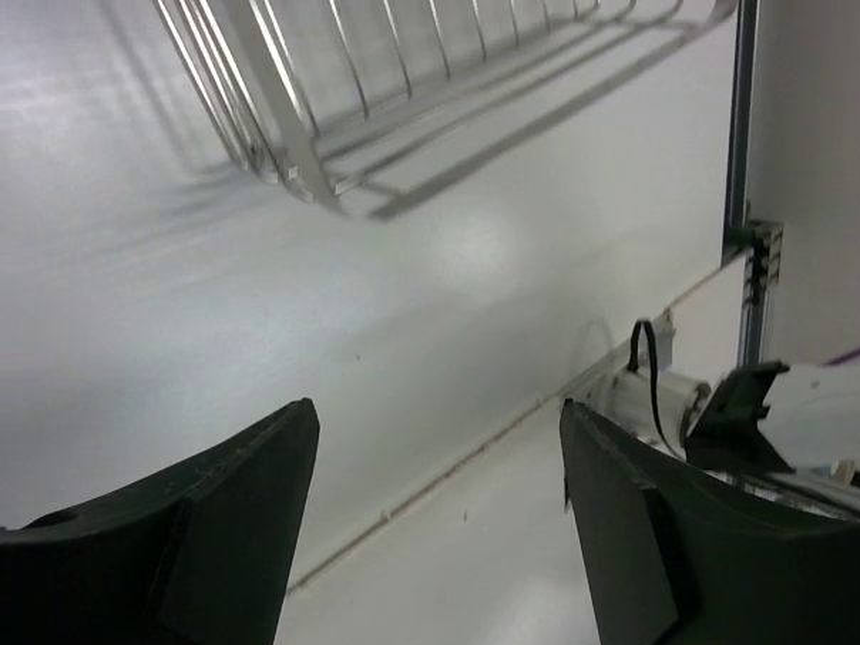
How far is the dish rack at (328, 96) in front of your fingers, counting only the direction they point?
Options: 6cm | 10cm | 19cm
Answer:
19cm
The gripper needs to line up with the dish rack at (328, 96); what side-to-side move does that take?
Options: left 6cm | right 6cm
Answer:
left 6cm
